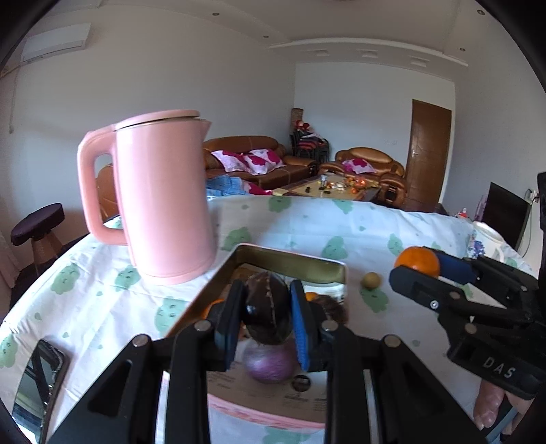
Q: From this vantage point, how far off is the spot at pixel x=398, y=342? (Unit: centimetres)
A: 6.1 centimetres.
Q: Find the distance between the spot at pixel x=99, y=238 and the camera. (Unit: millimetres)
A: 224 millimetres.
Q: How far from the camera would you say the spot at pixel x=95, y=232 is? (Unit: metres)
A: 0.216 metres.
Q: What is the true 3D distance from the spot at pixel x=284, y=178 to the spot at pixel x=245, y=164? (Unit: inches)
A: 21.5 inches.
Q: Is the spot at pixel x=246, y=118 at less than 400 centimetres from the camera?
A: Yes.
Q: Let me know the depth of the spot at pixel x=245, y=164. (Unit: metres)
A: 2.456 metres.
